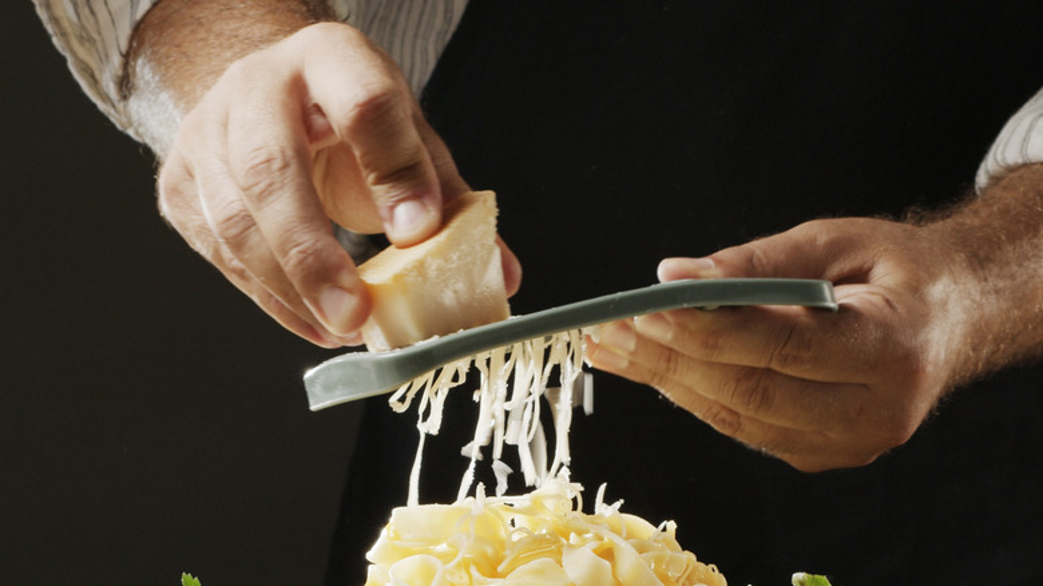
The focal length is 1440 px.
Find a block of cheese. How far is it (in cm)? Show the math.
Position in the image: (439, 278)
Opposite edges: (367, 344), (495, 228)
Apparent span = sqrt((495 - 367)^2 + (344 - 228)^2) = 173 px
True span: about 6.0 cm
Distance = focal length * true span / apparent span = 1440 * 6.0 / 173 = 49.9 cm
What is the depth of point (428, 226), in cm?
50.6
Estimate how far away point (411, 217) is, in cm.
50.8
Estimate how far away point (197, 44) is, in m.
0.667
